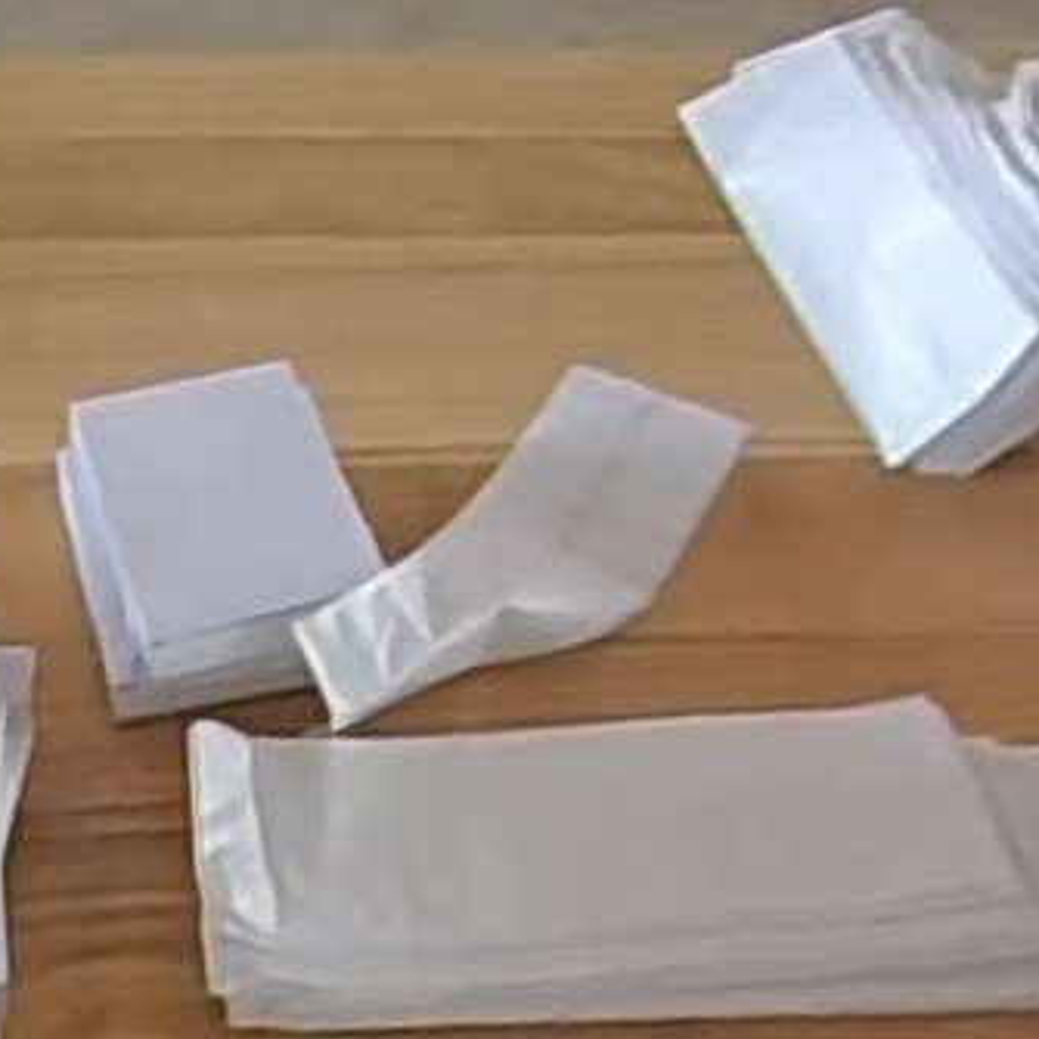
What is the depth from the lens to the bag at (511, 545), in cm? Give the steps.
Edges: (335, 730), (693, 401)
Actual size across the line of sight ≈ 17.8 cm
Size in the image = √((693 - 335)² + (730 - 401)²) = 486 px
Focal length ≈ 2240 px
Depth = focal length × actual size / size in the image = 2240 × 17.8 / 486 = 82.0 cm
